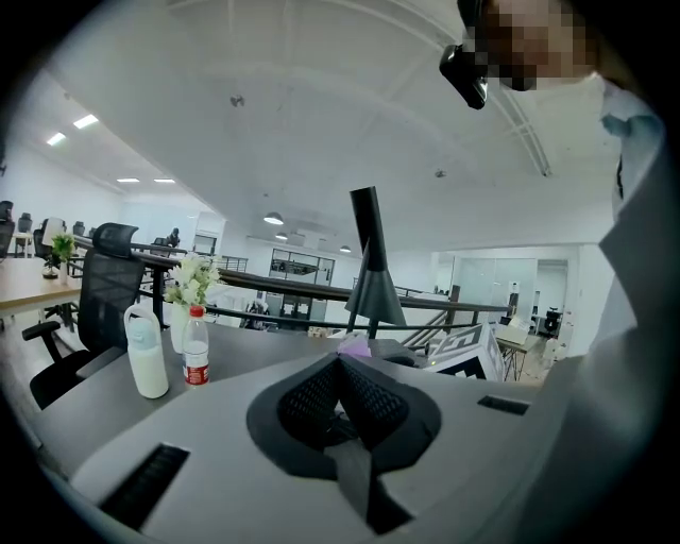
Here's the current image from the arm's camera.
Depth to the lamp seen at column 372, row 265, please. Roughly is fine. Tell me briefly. The depth of the lamp seen at column 372, row 265 is 0.30 m.
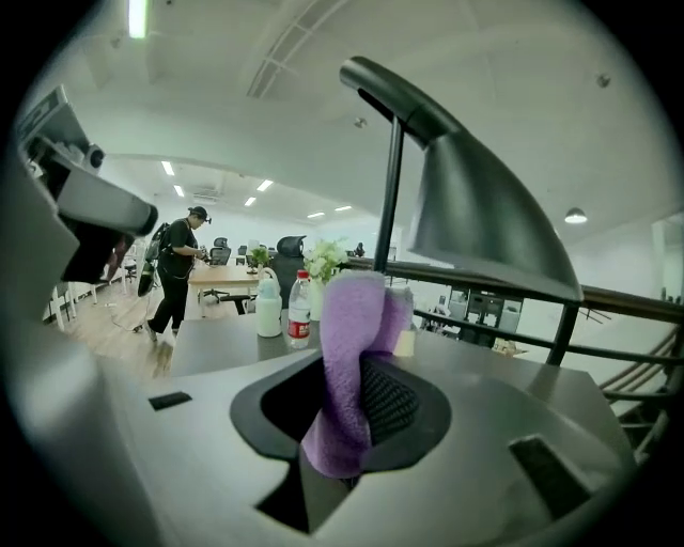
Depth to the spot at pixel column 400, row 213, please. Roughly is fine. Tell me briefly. The depth of the spot at pixel column 400, row 213 is 4.72 m.
